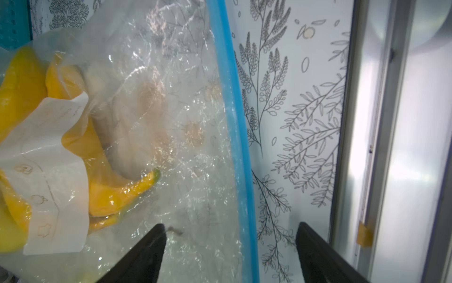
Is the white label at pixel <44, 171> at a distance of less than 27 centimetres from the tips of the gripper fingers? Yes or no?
Yes.
